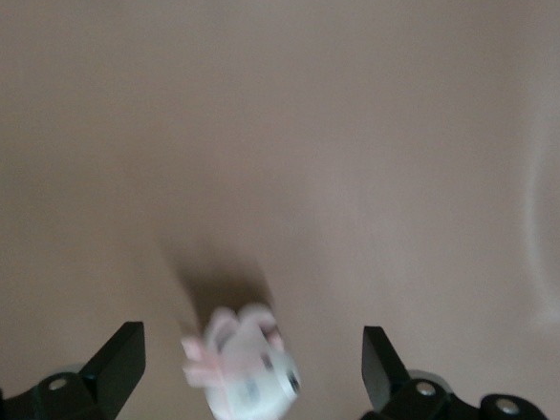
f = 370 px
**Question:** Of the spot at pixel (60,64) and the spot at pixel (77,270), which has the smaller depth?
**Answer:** The spot at pixel (60,64).

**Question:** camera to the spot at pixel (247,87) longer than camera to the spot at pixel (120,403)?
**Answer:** Yes.

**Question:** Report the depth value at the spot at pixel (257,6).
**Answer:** 40.4 centimetres.

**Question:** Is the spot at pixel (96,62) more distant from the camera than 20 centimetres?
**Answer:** Yes.

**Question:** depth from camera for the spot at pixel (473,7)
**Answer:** 40.7 centimetres.

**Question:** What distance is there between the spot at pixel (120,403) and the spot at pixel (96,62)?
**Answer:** 41.0 centimetres.

